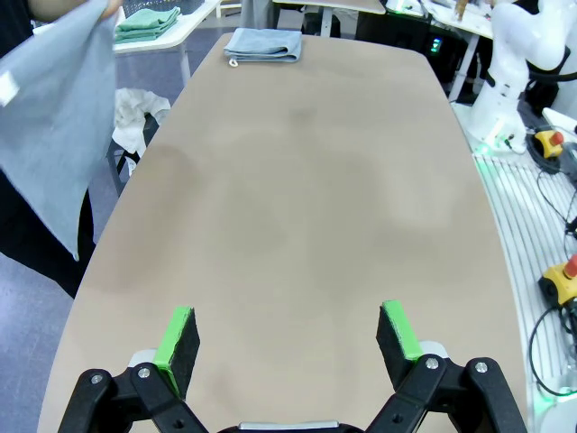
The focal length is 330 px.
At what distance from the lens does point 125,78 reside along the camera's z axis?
2389 mm

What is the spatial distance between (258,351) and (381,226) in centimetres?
23.9

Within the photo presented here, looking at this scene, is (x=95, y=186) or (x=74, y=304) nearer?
(x=74, y=304)

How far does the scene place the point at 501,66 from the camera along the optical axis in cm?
63.2

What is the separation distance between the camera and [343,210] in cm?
46.2

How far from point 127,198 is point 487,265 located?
0.550 metres

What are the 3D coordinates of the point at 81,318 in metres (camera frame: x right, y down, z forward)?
(-0.262, 0.122, 0.347)

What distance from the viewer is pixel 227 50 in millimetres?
722

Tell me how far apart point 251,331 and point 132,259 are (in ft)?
0.618

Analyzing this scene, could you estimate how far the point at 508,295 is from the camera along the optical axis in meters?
0.383

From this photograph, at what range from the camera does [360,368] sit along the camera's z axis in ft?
1.088

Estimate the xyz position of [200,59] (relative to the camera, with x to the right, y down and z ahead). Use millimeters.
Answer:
(-762, -1442, 2569)

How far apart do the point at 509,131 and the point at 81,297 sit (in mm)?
1030

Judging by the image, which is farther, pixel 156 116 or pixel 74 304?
pixel 156 116

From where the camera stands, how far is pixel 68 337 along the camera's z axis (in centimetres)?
32.9

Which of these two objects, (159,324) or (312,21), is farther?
(312,21)

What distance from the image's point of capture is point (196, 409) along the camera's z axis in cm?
29.9

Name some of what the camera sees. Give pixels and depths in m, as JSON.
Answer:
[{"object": "red stop button", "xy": [568, 271], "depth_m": 0.477}]
